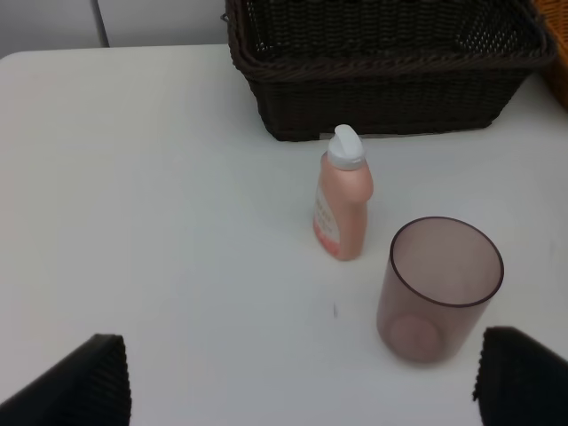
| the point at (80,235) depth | 479 mm. |
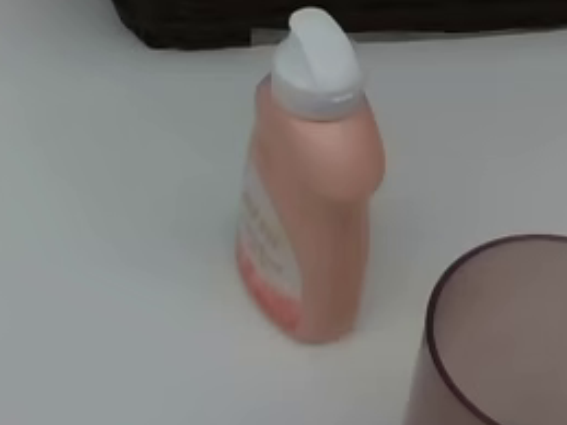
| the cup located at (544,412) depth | 414 mm. |
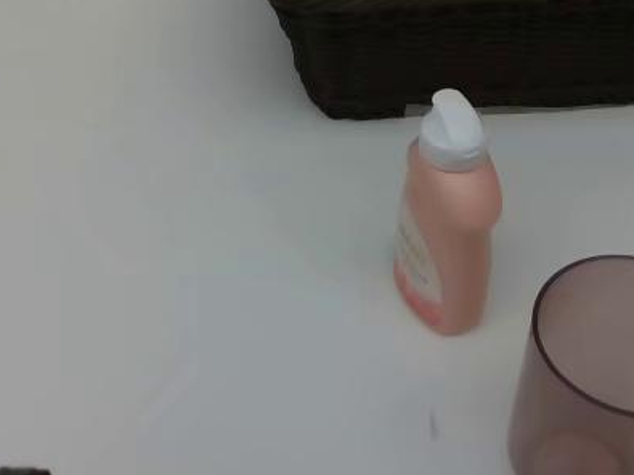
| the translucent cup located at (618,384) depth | 402 mm. |
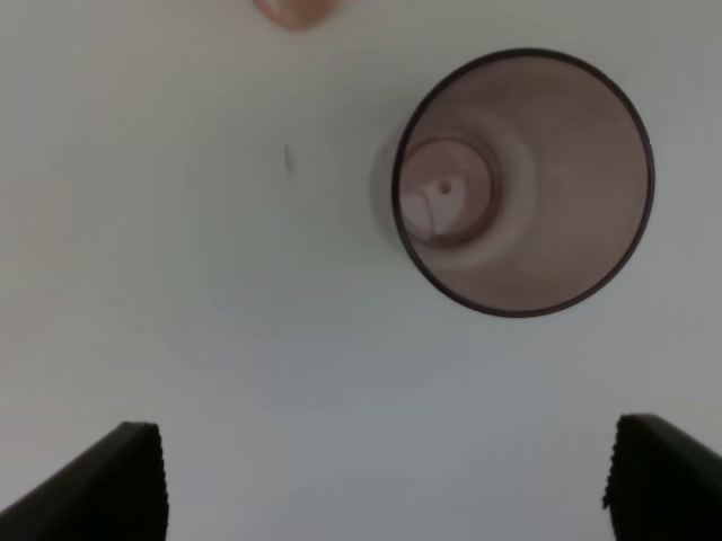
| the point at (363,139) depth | 275 mm. |
